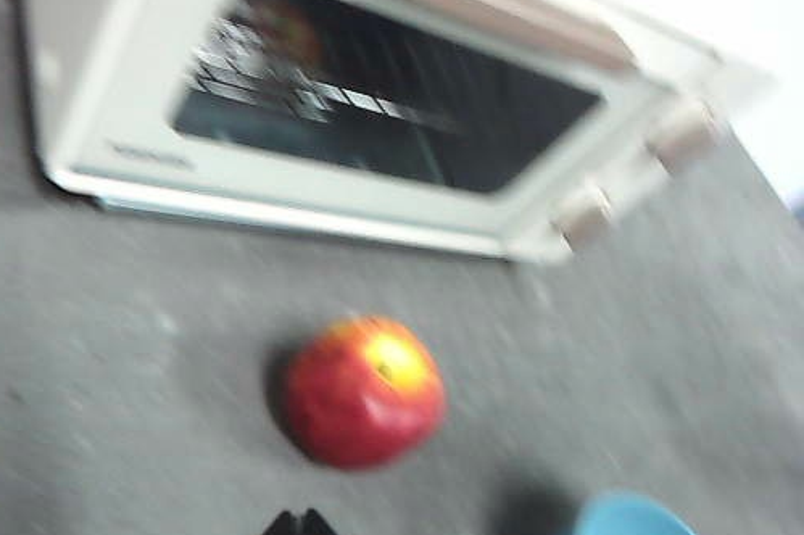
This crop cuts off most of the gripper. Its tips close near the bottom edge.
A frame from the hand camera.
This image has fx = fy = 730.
The Euclidean distance from the gripper fingertips to the beige handle located at (490, 5) is 23.4 centimeters.
